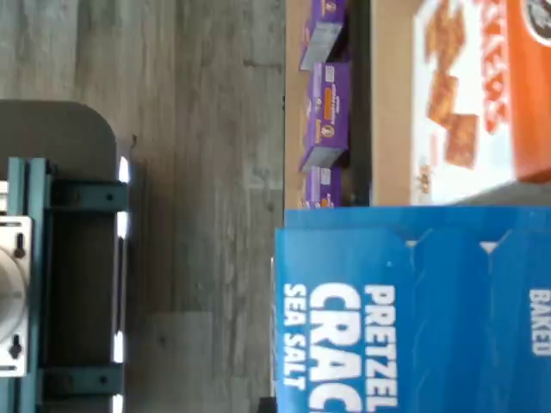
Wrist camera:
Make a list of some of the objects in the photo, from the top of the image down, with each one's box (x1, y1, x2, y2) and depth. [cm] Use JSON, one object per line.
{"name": "orange cracker box", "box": [411, 0, 551, 204], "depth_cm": 24.6}
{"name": "purple box", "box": [300, 0, 346, 71], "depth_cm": 84.7}
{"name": "purple box", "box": [300, 63, 350, 171], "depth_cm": 81.8}
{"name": "purple box", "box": [300, 167, 341, 209], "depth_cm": 80.4}

